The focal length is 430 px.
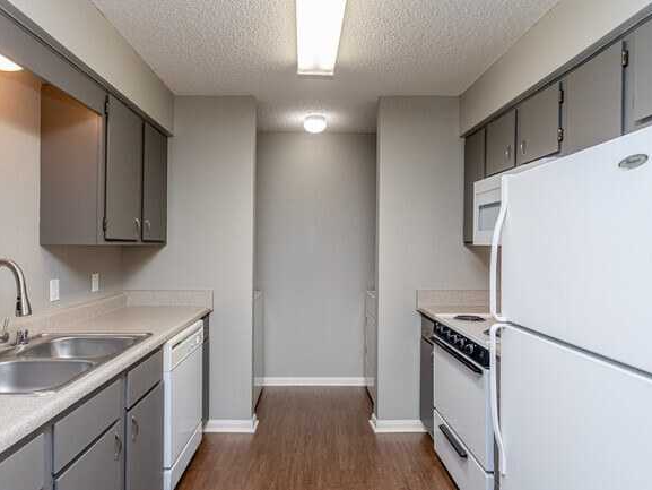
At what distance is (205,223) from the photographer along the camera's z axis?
3.15 m

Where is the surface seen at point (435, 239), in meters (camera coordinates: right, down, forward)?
(0.82, -0.04, 3.18)

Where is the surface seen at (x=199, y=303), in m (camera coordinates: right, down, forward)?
(-0.93, 0.43, 3.14)

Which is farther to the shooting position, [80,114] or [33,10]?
[80,114]

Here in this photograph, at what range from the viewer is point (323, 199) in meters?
4.23

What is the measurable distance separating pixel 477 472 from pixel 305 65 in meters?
2.38

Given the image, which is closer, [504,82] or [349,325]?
[504,82]

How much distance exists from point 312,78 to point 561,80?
148 cm

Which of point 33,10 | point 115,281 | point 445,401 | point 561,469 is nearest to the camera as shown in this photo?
point 561,469

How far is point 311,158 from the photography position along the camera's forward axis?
422cm

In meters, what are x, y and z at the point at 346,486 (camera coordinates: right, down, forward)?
(0.12, 1.37, 2.43)

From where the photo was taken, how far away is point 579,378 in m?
1.17

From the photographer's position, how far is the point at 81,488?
4.54 ft

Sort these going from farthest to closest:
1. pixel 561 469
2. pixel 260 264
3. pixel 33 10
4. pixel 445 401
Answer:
pixel 260 264
pixel 445 401
pixel 33 10
pixel 561 469

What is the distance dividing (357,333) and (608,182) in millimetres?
3330

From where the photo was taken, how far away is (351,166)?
423cm

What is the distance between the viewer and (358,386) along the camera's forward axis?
4167 mm

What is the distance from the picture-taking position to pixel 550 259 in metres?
1.33

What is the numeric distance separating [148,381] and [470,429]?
157 cm

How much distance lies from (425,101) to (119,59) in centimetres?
207

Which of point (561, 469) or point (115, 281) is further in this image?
point (115, 281)

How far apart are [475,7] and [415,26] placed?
304 millimetres

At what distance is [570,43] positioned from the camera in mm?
1822
